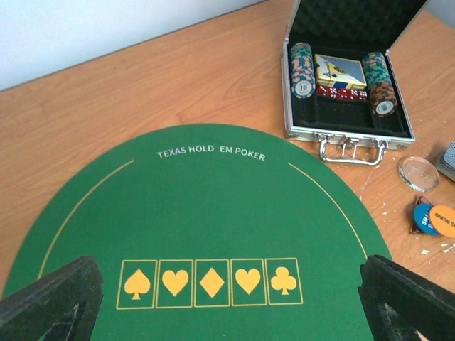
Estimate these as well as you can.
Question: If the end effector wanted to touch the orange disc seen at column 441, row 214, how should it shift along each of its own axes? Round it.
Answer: 31 cm right, 15 cm down, 27 cm forward.

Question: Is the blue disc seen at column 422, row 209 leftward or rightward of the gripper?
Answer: Right.

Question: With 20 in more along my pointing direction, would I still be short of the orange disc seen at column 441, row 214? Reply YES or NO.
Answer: NO.

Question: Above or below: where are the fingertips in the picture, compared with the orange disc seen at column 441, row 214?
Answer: Below.

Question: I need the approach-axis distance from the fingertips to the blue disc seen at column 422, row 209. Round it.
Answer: Approximately 27 cm.

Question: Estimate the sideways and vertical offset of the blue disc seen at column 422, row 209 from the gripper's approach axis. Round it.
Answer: 28 cm right, 15 cm down.

